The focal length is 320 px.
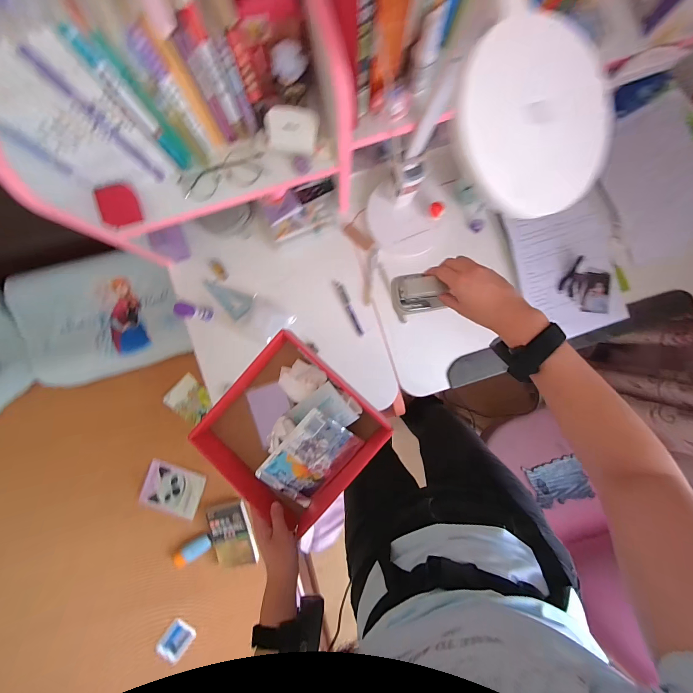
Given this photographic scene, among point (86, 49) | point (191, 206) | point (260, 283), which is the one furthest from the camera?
point (260, 283)

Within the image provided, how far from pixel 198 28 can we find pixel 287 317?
0.44 m

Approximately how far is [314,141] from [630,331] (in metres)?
0.97

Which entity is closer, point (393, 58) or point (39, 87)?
point (39, 87)

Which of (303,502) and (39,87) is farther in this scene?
(303,502)

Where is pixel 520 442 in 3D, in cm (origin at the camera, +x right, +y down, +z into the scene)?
(53.7, 29.5, 99.2)

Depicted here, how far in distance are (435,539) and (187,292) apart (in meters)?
0.67

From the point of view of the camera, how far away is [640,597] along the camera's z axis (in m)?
0.24

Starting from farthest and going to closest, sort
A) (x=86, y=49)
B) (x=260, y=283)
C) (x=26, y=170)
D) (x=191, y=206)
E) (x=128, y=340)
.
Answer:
1. (x=128, y=340)
2. (x=260, y=283)
3. (x=191, y=206)
4. (x=26, y=170)
5. (x=86, y=49)

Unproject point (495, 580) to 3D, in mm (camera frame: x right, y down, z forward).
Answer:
(172, 269, 371)

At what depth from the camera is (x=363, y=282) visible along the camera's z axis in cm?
70.3

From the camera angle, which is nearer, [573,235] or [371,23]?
[371,23]

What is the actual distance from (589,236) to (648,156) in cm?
20.2

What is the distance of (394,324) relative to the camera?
0.71 metres

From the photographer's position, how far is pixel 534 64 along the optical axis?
0.27 m

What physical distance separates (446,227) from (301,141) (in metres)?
0.35

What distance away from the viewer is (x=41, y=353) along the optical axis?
80.8 cm

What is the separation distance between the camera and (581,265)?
2.283 feet

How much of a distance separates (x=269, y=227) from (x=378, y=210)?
229 millimetres

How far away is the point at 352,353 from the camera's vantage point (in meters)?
0.71

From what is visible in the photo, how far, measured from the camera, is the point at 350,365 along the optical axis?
70.7 cm

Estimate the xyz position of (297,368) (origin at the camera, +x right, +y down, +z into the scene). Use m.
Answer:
(-0.075, 0.034, 0.495)

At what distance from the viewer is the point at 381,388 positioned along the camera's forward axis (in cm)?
72.1
